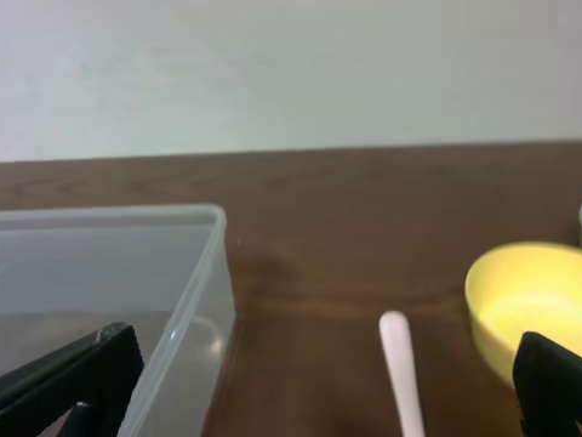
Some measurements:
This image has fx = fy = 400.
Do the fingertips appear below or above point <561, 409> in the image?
above
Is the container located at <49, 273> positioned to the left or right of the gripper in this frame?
left
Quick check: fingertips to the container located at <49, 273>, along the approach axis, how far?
21.8 centimetres
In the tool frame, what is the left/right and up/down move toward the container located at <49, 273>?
left by 24.1 centimetres, then down by 11.7 centimetres
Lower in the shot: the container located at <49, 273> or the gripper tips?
the gripper tips
